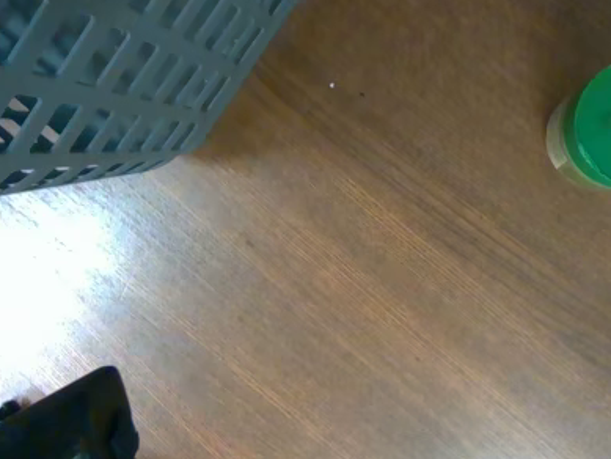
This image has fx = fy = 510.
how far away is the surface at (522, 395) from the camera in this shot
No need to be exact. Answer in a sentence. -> Looking through the camera, the surface at (522, 395) is about 33 centimetres away.
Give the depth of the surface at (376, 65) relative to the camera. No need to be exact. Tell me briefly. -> The surface at (376, 65) is at a depth of 35 centimetres.
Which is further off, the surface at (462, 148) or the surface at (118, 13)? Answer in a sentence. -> Given the surface at (462, 148) and the surface at (118, 13), the farther one from the lens is the surface at (462, 148).
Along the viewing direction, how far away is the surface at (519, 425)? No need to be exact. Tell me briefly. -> The depth of the surface at (519, 425) is 34 centimetres.
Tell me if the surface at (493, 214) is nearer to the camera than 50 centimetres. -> Yes
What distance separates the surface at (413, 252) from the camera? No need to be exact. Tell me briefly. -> The surface at (413, 252) is at a depth of 35 centimetres.
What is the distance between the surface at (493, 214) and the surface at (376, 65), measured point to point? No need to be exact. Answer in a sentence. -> The vector from the surface at (493, 214) to the surface at (376, 65) has a length of 13 centimetres.
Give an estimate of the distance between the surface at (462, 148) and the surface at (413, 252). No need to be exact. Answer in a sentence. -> The distance of the surface at (462, 148) from the surface at (413, 252) is about 8 centimetres.
